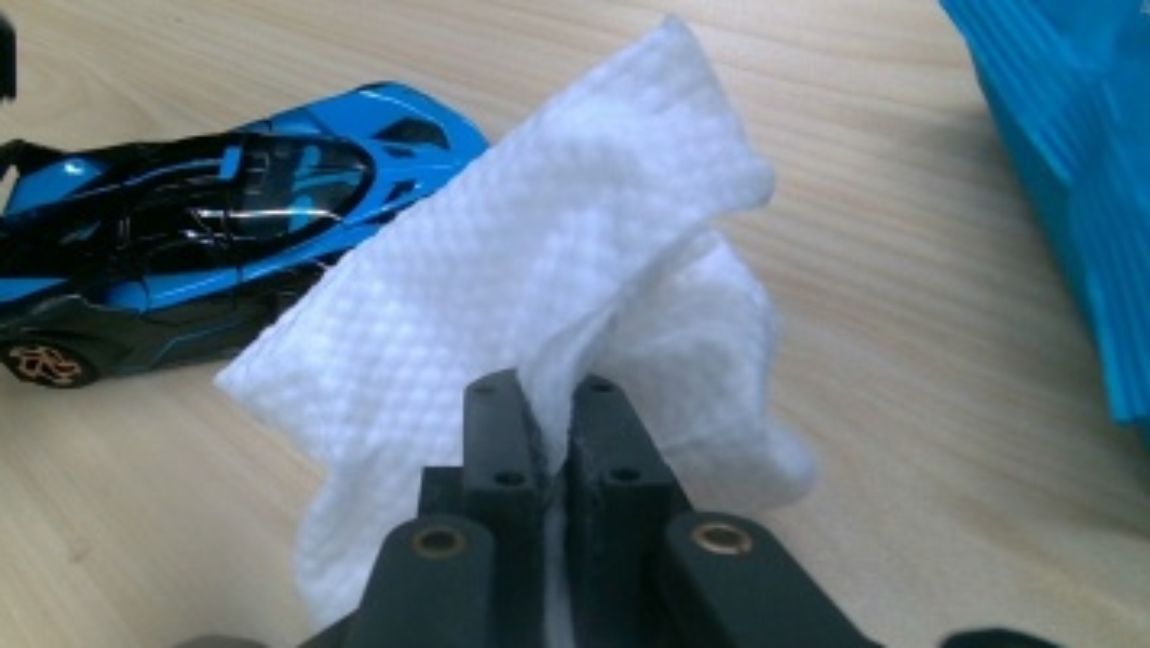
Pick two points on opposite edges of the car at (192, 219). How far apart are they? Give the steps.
Real span ≈ 5.4 cm
Opposite edges: (180, 141), (213, 355)
Apparent span = √((213 - 180)² + (355 - 141)²) = 217 px
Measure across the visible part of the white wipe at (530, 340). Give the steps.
Real span ≈ 6.7 cm
Opposite edges: (292, 436), (734, 258)
Apparent span = √((734 - 292)² + (436 - 258)²) = 476 px
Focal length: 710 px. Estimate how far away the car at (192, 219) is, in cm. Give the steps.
Depth = focal length · real span / apparent span = 710 · 5.4 / 217 = 17.7 cm
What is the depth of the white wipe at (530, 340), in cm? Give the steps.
Depth = focal length · real span / apparent span = 710 · 6.7 / 476 = 10.0 cm
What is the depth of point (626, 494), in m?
0.072
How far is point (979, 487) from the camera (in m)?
0.120
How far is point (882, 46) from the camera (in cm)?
18.5
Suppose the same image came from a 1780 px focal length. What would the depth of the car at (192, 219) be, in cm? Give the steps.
Depth = focal length · real span / apparent span = 1780 · 5.4 / 217 = 44.3 cm
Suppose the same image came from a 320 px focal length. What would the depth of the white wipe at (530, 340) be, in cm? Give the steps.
Depth = focal length · real span / apparent span = 320 · 6.7 / 476 = 4.5 cm
